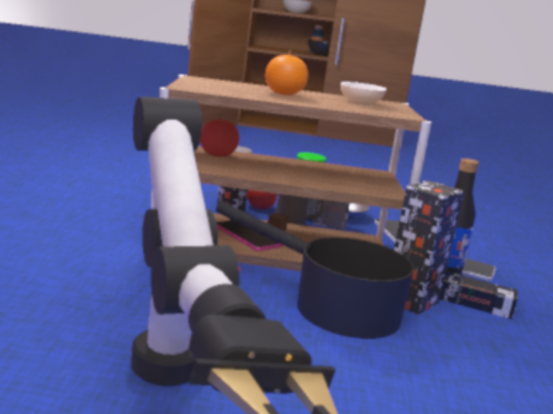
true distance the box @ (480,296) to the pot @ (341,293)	30.0 cm
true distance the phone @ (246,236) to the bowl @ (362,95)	33.9 cm
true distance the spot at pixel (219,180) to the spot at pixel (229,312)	59.0 cm
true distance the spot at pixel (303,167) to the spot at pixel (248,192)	23.9 cm
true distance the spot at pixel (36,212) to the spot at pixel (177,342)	62.2 cm
